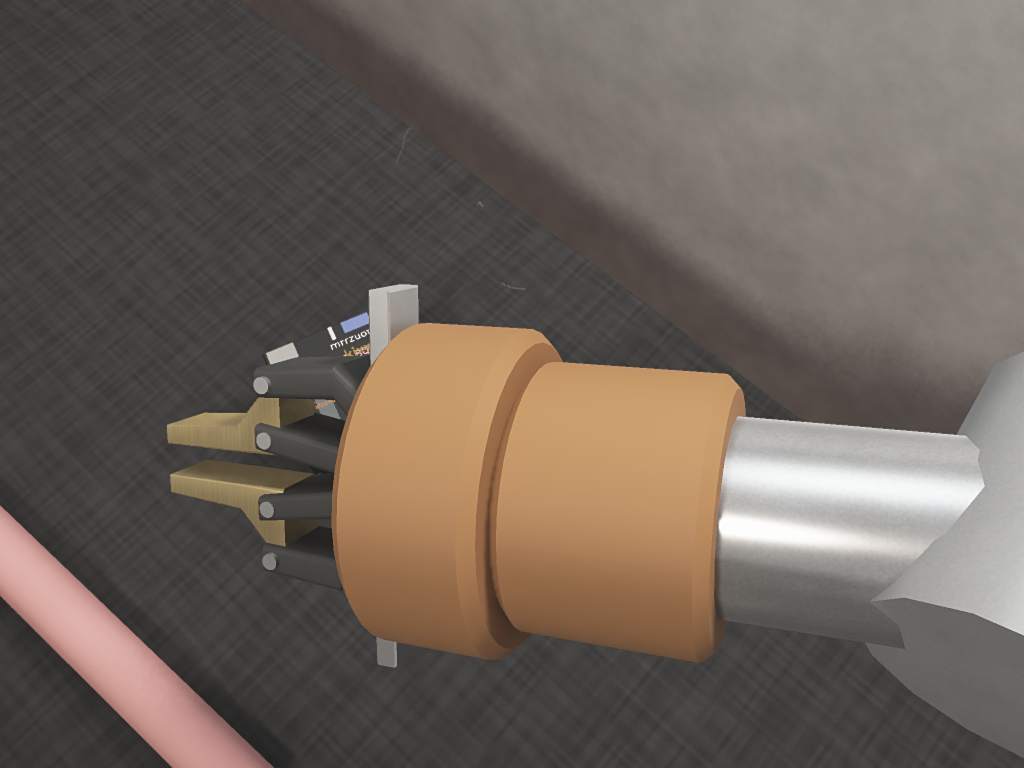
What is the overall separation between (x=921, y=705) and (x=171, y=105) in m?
0.486

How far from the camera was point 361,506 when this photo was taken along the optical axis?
0.203m

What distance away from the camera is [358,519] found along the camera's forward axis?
203mm

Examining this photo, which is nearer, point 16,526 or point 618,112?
point 16,526

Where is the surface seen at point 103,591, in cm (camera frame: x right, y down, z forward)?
(-17.9, 9.1, 40.4)

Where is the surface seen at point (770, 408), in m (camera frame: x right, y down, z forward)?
(0.124, 0.012, 0.443)

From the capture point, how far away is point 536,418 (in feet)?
0.672

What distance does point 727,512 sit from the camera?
0.194m

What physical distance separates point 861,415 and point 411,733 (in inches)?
24.30

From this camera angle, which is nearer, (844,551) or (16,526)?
(844,551)

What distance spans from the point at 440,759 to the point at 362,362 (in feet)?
0.672

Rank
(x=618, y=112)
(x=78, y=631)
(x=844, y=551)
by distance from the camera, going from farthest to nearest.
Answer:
(x=618, y=112) > (x=78, y=631) > (x=844, y=551)

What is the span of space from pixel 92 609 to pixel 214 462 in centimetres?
15.2

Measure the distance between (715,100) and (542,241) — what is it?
0.298 meters

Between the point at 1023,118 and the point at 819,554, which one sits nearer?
the point at 819,554

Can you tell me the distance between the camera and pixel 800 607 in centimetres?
19.3

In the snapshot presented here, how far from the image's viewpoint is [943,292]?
26.69 inches

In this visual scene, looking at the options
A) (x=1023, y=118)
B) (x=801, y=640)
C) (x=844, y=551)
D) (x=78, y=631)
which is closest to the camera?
(x=844, y=551)

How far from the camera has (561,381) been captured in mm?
213

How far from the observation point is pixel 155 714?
0.358 metres

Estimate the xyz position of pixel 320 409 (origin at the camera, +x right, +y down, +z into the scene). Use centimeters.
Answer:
(-8.3, 1.1, 39.7)

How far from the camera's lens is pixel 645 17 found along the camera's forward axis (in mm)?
696

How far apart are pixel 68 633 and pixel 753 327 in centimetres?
67.6
